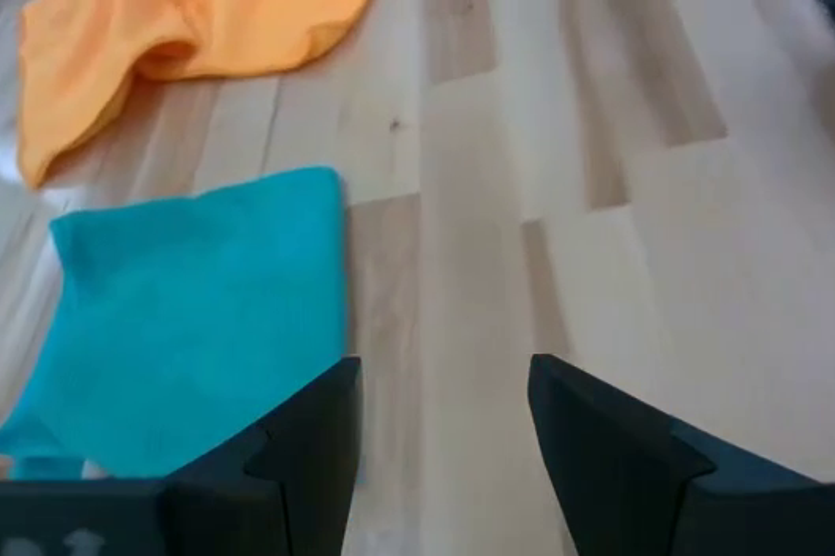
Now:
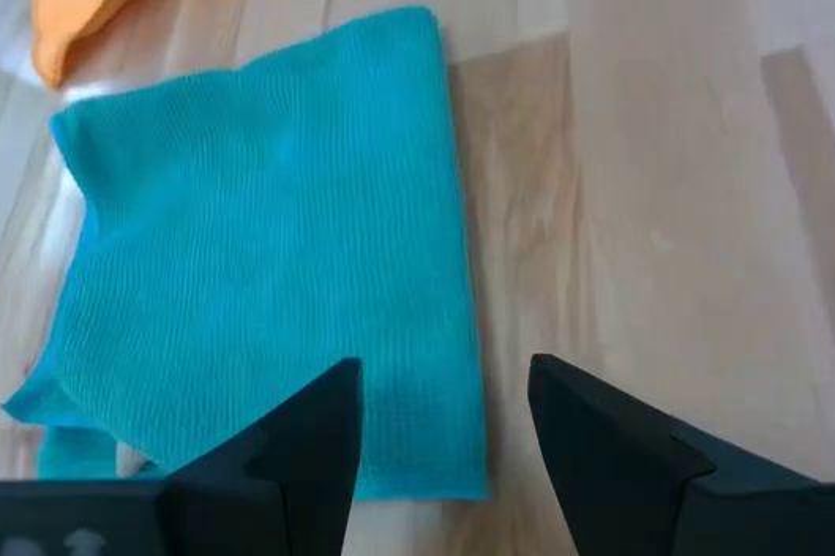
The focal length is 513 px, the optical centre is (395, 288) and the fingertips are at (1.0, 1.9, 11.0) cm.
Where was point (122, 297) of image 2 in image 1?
[98, 354]
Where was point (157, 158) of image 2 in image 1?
[130, 257]
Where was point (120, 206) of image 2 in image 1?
[97, 288]
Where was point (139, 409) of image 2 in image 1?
[110, 437]
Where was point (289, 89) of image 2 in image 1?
[234, 214]
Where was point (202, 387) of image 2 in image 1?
[163, 421]
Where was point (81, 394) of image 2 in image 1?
[60, 425]
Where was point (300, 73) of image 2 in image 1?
[242, 204]
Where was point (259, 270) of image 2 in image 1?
[203, 343]
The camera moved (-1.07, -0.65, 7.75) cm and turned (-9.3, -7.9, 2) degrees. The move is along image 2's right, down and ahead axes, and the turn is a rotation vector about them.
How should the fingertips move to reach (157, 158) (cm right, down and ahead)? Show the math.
Same point in image 1: (130, 257)
Lens distortion: small
With the camera's turn undone = (130, 257) rotated by (9.3, 7.9, -2) degrees = (207, 184)
Parallax in x = 207 − 157 = 50 px
Pixels from centre = 207 − 395 = -188 px
Depth = (focal length × move right − pixels from centre × move ahead) ÷ parallax = (513 × (-1.07) − (-188) × 7.75) ÷ 50 = (-548.91 − (-1457)) ÷ 50 = 908.09 ÷ 50 = 18.2 cm
Right of the camera = (x − centre x) × depth ÷ focal length = (157 − 395) × 18.2 ÷ 513 = -8.4 cm
Down from the camera = (y − centre y) × depth ÷ focal length = (158 − 288) × 18.2 ÷ 513 = -4.6 cm
Offset = (right, down, depth) − fingertips = (-8.4, -4.6, 18.2) − (1.0, 1.9, 11.0) = (-9.4, -6.5, 7.2) cm
Is that point where the fingertips would close? no
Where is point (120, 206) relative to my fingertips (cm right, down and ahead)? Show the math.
Same point in image 1: (97, 288)
Lens distortion: small
With the camera's turn undone = (97, 288) rotated by (9.3, 7.9, -2) degrees = (181, 215)
Parallax in x = 181 − 120 = 61 px
Pixels from centre = 181 − 395 = -214 px
Depth = (focal length × move right − pixels from centre × move ahead) ÷ parallax = (513 × (-1.07) − (-214) × 7.75) ÷ 61 = (-548.91 − (-1658.5)) ÷ 61 = 1109.59 ÷ 61 = 18.2 cm
Right of the camera = (x − centre x) × depth ÷ focal length = (120 − 395) × 18.2 ÷ 513 = -9.8 cm
Down from the camera = (y − centre y) × depth ÷ focal length = (206 − 288) × 18.2 ÷ 513 = -2.9 cm
Offset = (right, down, depth) − fingertips = (-9.8, -2.9, 18.2) − (1.0, 1.9, 11.0) = (-10.8, -4.8, 7.2) cm
Is that point where the fingertips would close? no
